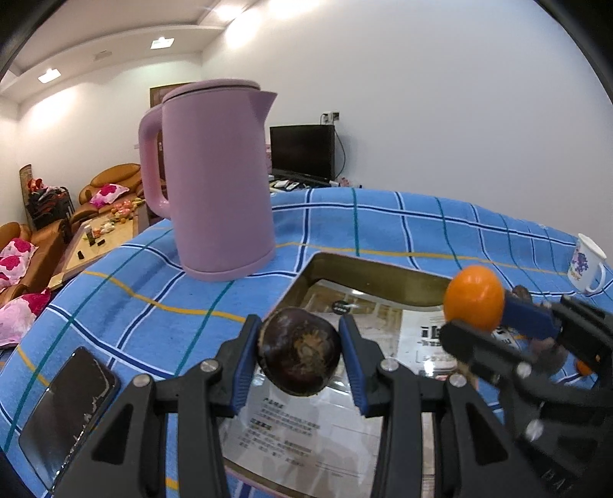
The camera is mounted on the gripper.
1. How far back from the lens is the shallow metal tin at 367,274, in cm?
22.2 centimetres
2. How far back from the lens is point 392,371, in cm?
7.3 centimetres
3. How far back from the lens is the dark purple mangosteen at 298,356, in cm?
9.3 centimetres
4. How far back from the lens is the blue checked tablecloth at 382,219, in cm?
34.1 centimetres
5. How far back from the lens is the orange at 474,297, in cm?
8.3 centimetres
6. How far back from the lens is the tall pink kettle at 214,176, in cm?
21.6 centimetres
